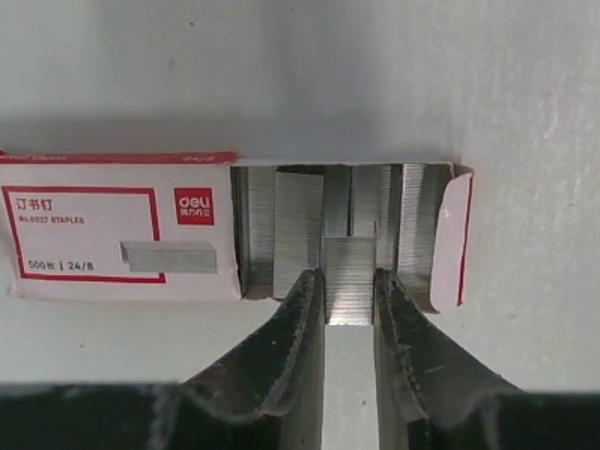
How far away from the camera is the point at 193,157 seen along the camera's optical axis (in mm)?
150

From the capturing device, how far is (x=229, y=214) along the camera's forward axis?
14.8cm

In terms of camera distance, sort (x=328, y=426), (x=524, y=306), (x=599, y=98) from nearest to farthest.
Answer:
(x=599, y=98)
(x=524, y=306)
(x=328, y=426)

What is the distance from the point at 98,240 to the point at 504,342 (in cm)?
11.3

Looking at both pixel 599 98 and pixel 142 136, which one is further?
pixel 142 136

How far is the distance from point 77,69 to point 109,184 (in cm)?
3.0

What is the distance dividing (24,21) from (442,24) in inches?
4.03

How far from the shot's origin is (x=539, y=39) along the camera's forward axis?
132mm

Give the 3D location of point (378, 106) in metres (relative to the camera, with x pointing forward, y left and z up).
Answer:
(0.143, -0.019, 0.029)

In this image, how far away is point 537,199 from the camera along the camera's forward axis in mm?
145

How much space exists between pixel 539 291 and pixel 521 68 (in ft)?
0.20

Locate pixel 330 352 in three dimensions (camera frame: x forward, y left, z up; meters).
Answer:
(0.170, -0.009, -0.037)

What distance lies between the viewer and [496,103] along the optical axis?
0.454ft

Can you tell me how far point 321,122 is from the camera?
0.15 meters

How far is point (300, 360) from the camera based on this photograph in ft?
0.30

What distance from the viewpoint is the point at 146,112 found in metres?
0.15
